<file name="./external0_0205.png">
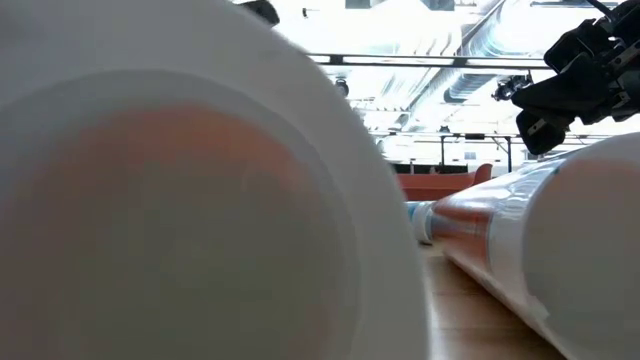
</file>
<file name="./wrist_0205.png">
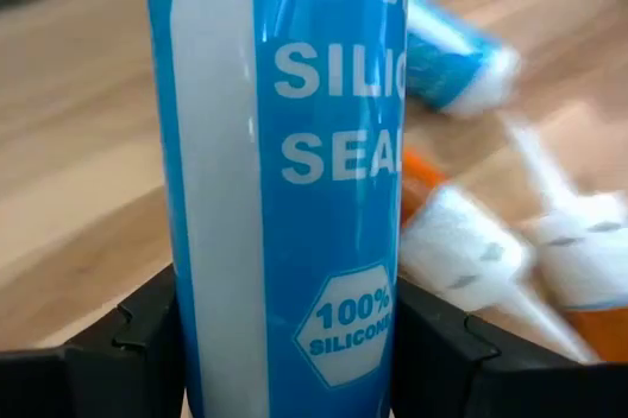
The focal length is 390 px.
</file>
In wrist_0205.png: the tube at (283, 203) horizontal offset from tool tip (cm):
left by 0.6
